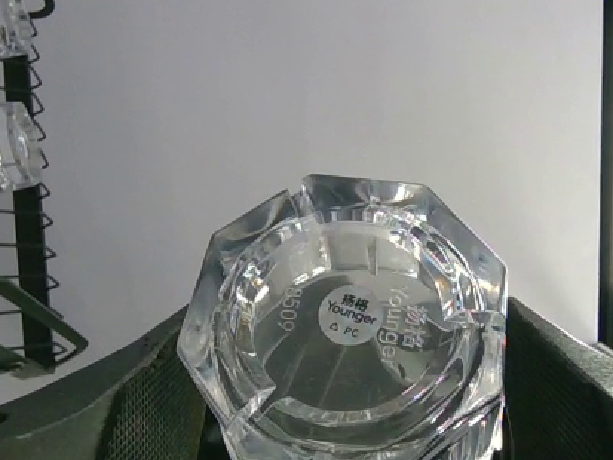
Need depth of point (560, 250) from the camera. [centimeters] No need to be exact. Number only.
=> 81
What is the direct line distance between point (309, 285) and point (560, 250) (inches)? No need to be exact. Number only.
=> 31
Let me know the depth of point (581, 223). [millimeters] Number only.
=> 807
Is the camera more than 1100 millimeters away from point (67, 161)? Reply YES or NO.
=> NO
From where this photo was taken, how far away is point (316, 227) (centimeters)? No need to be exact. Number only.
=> 12
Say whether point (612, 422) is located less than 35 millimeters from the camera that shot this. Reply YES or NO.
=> NO
